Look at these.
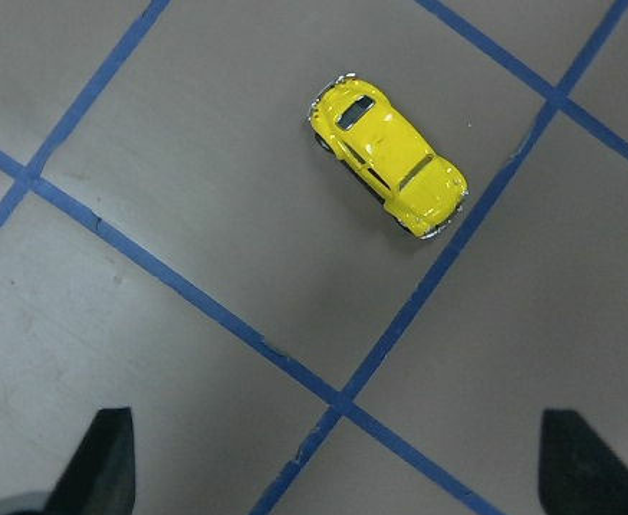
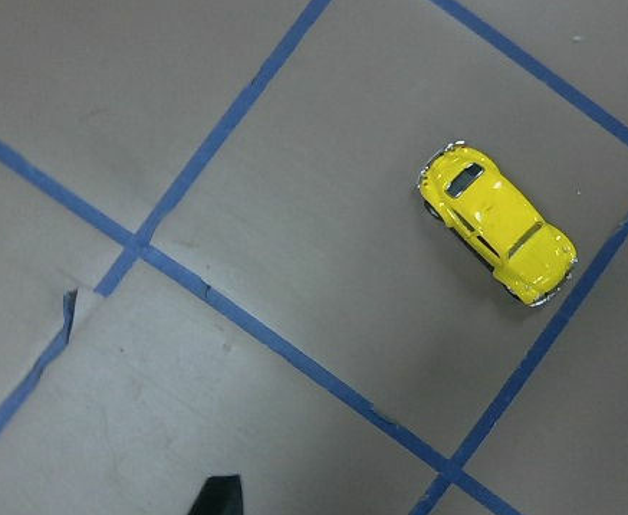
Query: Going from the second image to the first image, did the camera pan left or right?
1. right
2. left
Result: 1
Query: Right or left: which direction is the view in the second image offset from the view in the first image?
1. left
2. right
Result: 1
